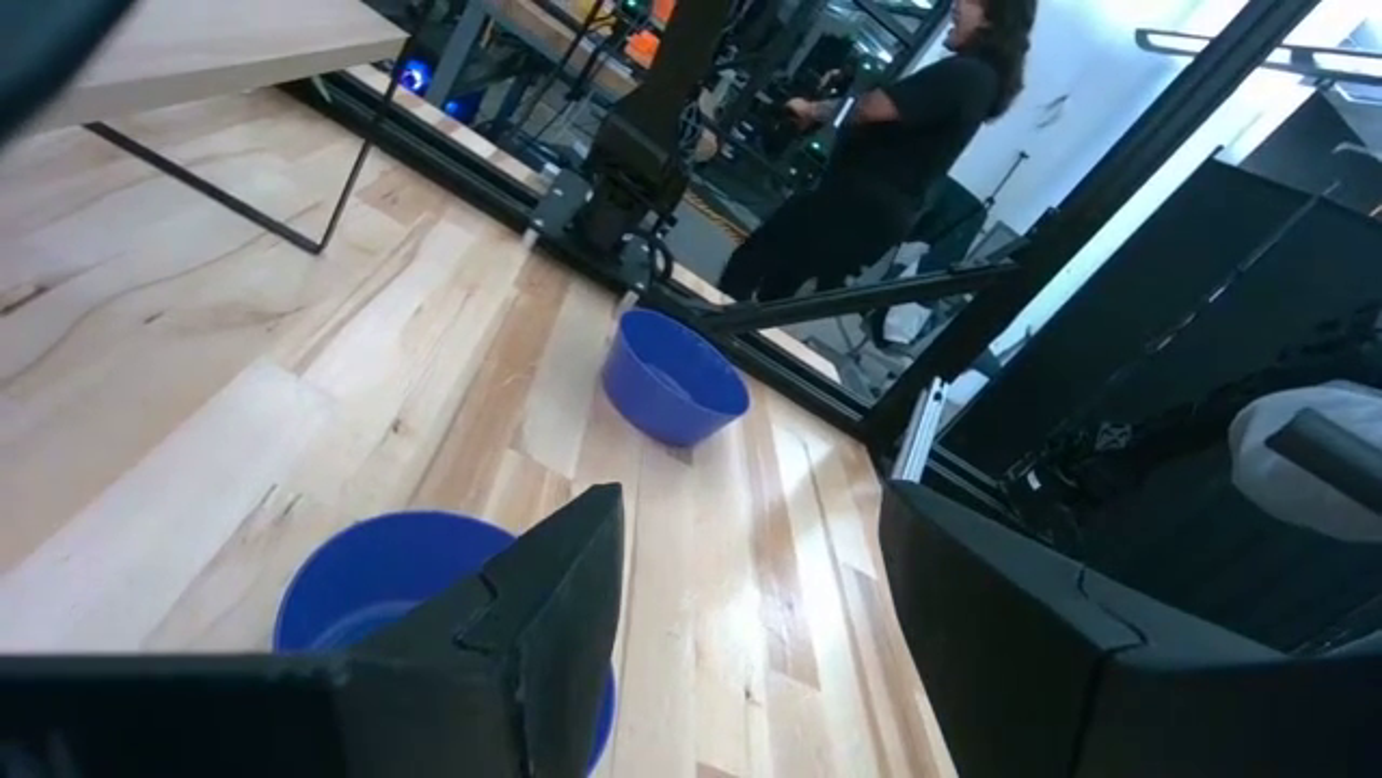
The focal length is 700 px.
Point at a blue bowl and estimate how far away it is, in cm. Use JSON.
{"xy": [679, 403], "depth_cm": 50.8}
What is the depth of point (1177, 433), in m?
0.77
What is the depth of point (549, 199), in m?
0.68
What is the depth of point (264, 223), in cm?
44.4
